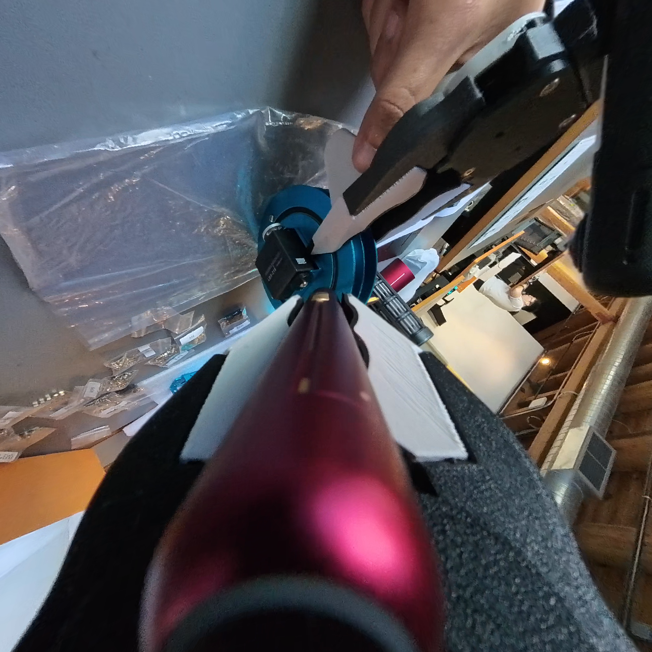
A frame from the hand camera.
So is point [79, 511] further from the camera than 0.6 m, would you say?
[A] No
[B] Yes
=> A
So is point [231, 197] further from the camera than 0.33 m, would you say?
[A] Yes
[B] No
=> B
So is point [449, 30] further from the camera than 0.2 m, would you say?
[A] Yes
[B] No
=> B
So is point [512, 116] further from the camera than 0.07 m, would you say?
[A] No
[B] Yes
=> B
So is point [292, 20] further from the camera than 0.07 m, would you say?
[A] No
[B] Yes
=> B
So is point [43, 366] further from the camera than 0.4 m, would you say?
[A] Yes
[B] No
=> B
